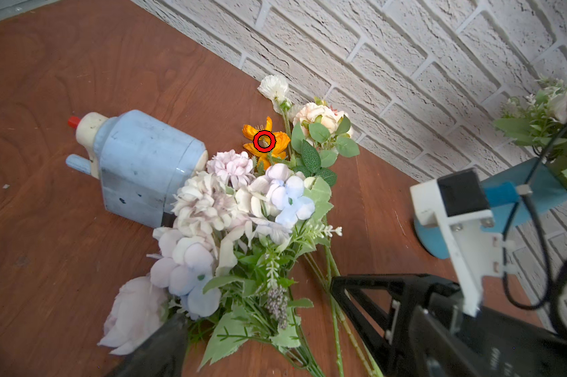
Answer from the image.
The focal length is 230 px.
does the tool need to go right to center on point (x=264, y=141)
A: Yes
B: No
B
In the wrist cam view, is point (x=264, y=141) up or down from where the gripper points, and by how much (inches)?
Up by 0.2 in
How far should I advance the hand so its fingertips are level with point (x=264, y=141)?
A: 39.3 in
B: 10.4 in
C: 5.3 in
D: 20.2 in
B
